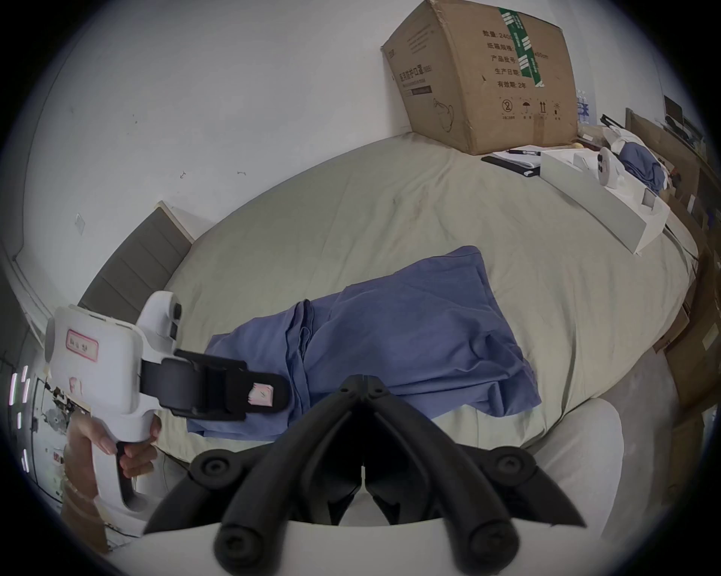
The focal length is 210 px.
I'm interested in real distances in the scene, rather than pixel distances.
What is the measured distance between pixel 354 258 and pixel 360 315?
133 mm

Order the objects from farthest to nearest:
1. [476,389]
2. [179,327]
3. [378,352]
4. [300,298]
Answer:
[179,327], [300,298], [378,352], [476,389]

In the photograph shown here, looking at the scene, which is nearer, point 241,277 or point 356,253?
point 356,253

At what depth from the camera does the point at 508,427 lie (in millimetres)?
130

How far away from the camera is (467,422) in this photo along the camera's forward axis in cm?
14.8

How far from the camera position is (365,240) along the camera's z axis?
0.36 metres

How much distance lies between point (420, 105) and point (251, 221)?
0.82m

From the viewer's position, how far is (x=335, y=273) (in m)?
0.33

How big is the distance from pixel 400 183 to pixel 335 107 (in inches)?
28.93

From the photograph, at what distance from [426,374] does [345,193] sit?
0.50 meters

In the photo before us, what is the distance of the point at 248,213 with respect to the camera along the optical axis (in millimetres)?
836

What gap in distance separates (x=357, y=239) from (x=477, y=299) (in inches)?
9.17

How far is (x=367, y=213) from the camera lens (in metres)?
0.42

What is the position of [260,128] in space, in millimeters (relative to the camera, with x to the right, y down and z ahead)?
(-499, -806, 796)

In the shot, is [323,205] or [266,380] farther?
[323,205]

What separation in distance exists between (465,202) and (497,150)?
35.5cm

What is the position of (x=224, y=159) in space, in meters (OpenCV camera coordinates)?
(-0.732, -0.700, 0.863)

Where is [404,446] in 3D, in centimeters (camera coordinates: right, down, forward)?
(1.4, 5.0, 5.5)

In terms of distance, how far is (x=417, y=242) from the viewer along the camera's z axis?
0.31 metres

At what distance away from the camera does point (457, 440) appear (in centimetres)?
14.2

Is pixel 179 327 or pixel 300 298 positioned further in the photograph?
pixel 179 327

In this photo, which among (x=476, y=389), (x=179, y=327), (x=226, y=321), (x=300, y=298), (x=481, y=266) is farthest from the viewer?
(x=179, y=327)

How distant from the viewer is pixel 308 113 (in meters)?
0.79
